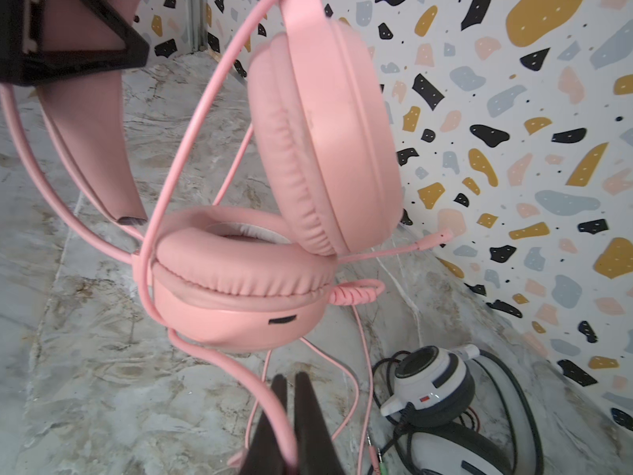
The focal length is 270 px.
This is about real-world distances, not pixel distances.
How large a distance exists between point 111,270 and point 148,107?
12.27 inches

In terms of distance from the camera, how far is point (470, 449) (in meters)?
0.30

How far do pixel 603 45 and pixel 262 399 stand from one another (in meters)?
0.47

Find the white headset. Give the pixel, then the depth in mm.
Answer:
(431, 383), 332 mm

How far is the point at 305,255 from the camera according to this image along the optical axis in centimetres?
14.3

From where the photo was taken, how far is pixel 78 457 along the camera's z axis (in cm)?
25.0

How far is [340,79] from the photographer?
108mm

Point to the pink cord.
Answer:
(221, 358)

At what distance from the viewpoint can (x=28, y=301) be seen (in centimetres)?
28.7

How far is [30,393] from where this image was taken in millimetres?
255

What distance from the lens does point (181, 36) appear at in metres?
0.61

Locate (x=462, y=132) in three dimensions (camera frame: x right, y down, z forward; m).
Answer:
(0.223, -0.152, 0.435)

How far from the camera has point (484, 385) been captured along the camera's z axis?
18.06 inches

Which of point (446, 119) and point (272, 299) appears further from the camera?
point (446, 119)

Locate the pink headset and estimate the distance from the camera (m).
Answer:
[246, 284], 0.129 m

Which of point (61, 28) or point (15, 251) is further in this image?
point (15, 251)

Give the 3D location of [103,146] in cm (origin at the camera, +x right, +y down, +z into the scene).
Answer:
(-14.5, -5.8, 16.6)

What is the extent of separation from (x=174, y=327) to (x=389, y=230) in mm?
122

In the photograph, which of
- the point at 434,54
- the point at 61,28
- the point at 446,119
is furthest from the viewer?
the point at 446,119

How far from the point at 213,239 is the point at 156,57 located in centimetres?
68.3
